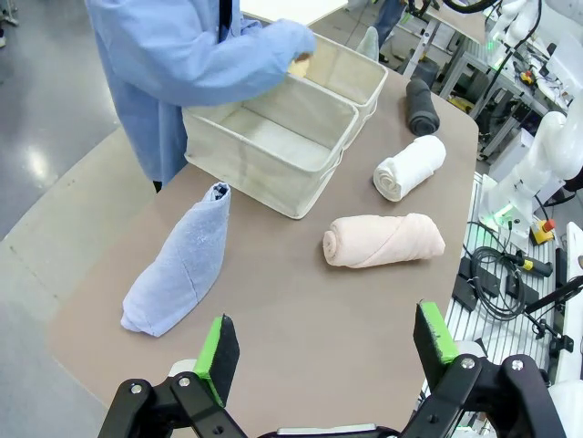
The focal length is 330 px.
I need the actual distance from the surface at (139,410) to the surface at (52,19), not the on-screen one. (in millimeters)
4010 mm.
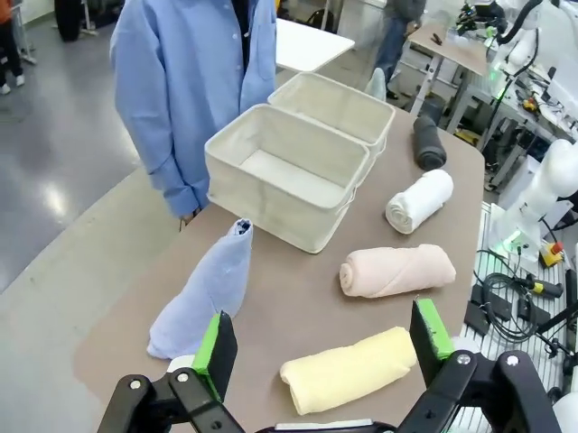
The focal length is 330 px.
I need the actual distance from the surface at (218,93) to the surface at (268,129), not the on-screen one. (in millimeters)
152 mm.
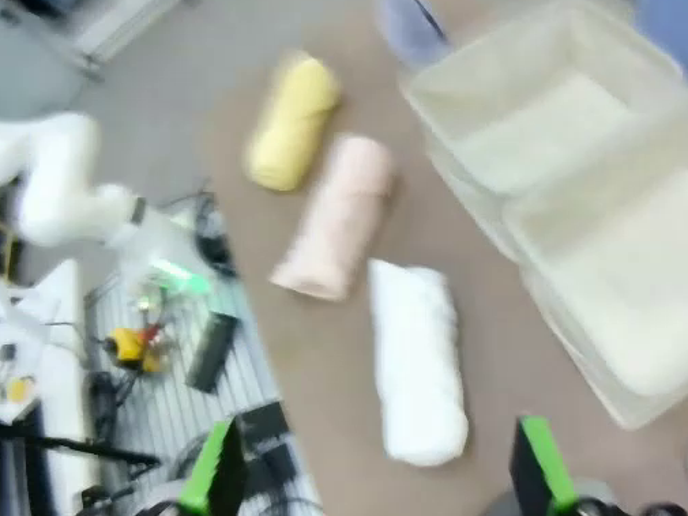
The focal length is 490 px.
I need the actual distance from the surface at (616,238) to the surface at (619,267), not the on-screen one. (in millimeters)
37 mm.
